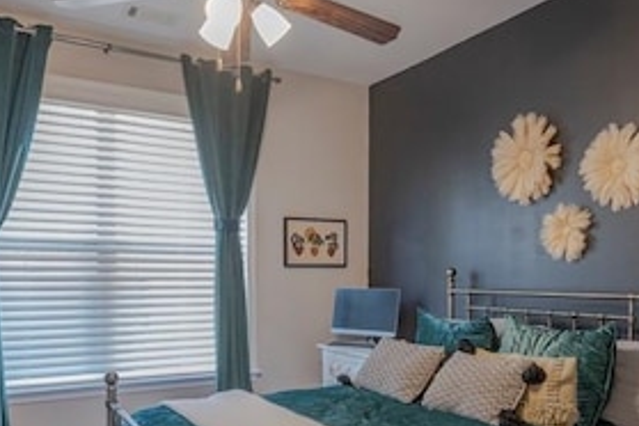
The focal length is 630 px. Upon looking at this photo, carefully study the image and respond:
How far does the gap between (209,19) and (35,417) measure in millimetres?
2713

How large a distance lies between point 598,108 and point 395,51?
1.60m

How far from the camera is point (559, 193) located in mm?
3343

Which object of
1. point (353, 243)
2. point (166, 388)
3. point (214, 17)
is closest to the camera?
point (214, 17)

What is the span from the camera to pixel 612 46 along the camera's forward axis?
314 centimetres

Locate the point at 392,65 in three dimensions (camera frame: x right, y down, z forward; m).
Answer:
(0.55, -1.04, 4.66)

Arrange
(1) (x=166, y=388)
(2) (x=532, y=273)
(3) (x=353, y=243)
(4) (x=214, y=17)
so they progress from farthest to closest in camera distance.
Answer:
1. (3) (x=353, y=243)
2. (1) (x=166, y=388)
3. (2) (x=532, y=273)
4. (4) (x=214, y=17)

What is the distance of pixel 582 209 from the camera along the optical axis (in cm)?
319

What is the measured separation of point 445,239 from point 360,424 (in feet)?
6.49

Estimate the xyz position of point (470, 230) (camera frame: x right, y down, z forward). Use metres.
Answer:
(0.98, 0.12, 3.97)

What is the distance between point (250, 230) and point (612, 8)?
2.65 metres

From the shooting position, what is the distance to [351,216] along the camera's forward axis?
4.96 meters

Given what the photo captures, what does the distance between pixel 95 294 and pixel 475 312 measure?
241 cm

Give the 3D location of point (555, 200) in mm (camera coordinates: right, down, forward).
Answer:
(1298, -58, 3364)

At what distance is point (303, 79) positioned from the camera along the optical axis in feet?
15.8

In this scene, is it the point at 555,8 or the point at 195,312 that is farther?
the point at 195,312

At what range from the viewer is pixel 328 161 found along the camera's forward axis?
489cm

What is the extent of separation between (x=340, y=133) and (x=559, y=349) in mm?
2712

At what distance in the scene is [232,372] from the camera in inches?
163

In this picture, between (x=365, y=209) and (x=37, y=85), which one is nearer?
(x=37, y=85)

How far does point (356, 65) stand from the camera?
4662 mm

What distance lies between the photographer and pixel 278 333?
180 inches

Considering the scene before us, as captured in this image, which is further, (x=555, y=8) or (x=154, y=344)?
(x=154, y=344)
